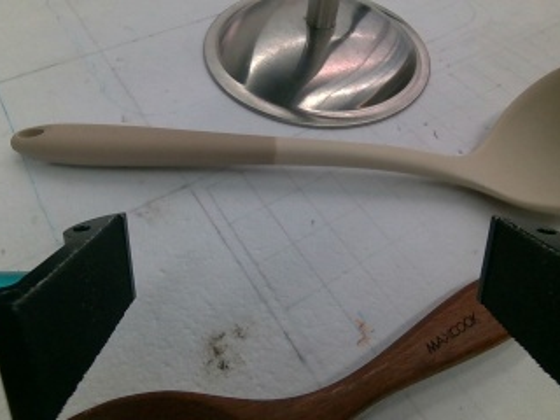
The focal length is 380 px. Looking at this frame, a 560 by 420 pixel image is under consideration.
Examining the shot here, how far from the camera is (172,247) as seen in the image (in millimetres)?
167

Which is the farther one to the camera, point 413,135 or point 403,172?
point 413,135

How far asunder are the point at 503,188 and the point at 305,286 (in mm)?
109

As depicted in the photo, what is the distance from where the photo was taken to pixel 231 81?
226mm

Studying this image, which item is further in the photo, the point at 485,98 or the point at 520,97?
the point at 485,98

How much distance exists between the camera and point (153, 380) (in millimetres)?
137

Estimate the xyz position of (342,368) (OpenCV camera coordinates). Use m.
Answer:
(0.024, 0.060, 0.145)

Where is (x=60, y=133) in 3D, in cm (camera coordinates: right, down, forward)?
(-10.5, -3.6, 17.7)

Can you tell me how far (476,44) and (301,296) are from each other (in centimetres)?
22.8

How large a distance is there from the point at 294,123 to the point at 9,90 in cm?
16.7

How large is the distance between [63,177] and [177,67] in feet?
0.326

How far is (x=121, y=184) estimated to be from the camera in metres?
0.183

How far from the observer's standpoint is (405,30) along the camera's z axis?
0.266 metres

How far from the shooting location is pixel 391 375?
0.440ft

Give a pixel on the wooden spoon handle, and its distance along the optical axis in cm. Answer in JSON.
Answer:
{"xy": [385, 371], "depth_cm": 13.4}

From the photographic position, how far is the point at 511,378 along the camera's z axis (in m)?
0.147

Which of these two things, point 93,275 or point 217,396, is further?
point 217,396

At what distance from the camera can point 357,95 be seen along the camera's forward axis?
22.7 centimetres
